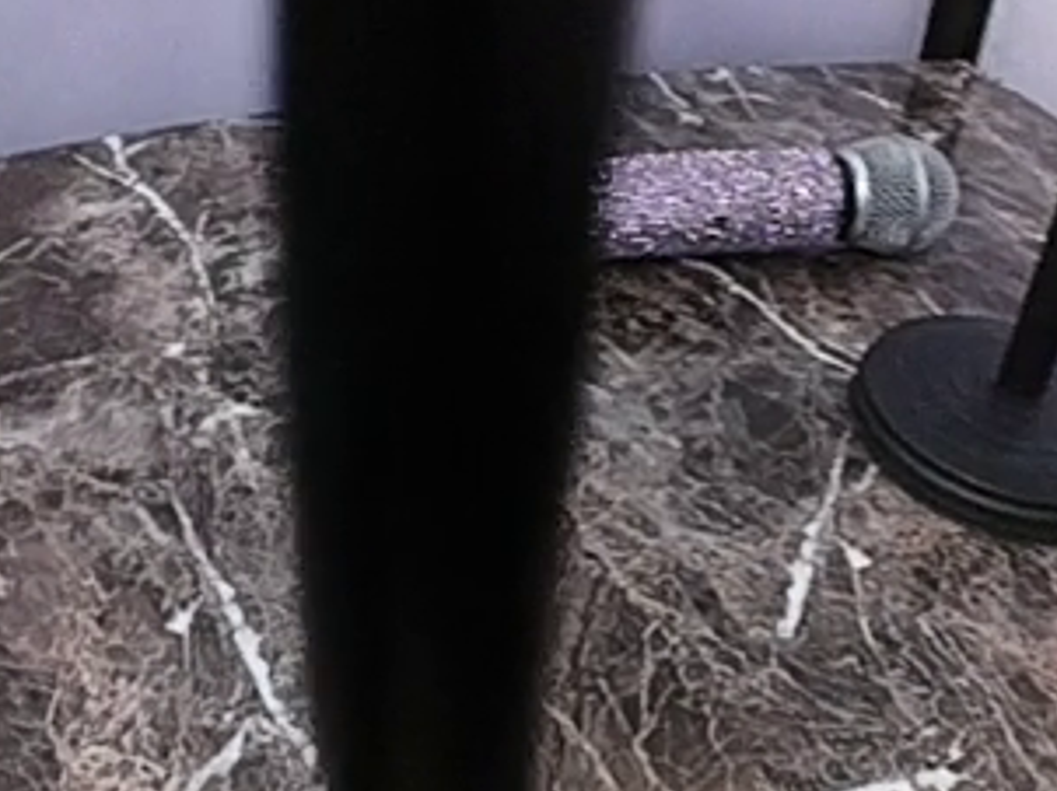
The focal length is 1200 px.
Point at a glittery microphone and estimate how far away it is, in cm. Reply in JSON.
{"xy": [873, 197], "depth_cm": 45.3}
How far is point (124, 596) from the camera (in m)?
0.297
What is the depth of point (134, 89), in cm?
53.3
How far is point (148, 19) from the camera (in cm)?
51.4
